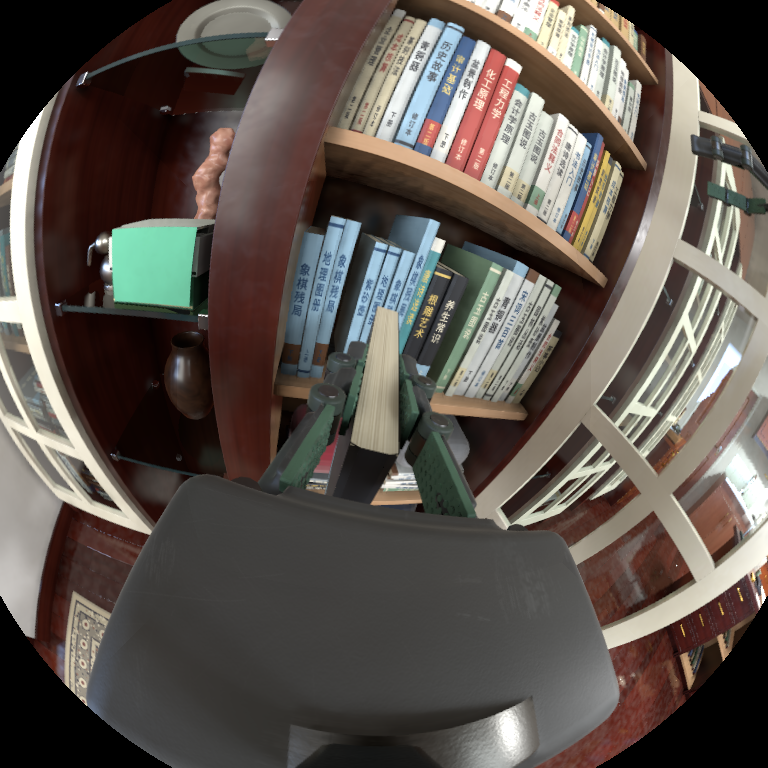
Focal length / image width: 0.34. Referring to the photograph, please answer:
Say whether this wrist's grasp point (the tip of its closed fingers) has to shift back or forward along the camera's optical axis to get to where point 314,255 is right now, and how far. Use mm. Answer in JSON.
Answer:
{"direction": "forward", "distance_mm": 109}

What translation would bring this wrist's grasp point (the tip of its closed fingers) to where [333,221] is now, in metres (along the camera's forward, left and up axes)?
(0.087, 0.054, 0.180)

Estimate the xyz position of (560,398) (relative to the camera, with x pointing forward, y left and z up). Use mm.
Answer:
(472, -373, -31)

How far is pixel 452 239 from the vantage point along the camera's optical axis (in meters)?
0.542

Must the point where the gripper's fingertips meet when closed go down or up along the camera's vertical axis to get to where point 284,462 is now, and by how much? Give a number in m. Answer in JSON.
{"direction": "down", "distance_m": 0.028}

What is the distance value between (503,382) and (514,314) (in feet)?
0.467

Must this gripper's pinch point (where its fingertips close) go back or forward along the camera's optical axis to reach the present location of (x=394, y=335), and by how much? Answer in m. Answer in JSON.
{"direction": "forward", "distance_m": 0.038}

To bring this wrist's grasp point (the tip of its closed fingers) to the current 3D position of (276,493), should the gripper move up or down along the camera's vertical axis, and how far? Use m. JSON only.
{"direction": "down", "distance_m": 0.036}

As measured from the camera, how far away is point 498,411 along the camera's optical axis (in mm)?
482

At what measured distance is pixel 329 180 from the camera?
41.7 centimetres

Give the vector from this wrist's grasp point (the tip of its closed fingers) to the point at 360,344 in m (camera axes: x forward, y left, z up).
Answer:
(0.002, 0.012, 0.021)

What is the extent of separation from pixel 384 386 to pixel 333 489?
0.065 meters

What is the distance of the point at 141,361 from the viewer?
0.477 m

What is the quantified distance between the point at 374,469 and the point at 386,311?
173 millimetres

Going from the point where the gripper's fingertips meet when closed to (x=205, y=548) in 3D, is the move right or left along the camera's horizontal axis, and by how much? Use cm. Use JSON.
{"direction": "left", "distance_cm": 2.3}

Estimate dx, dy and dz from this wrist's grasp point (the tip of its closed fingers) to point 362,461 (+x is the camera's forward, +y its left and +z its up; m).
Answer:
(-0.059, 0.006, -0.039)

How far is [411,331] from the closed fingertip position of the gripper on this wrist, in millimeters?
225

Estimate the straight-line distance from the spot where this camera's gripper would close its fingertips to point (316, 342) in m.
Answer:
0.213

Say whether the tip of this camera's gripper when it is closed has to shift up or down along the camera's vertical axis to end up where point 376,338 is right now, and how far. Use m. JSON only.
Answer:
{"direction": "up", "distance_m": 0.029}

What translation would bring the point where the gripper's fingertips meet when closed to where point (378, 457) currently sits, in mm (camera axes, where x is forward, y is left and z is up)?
(-61, -1, -36)
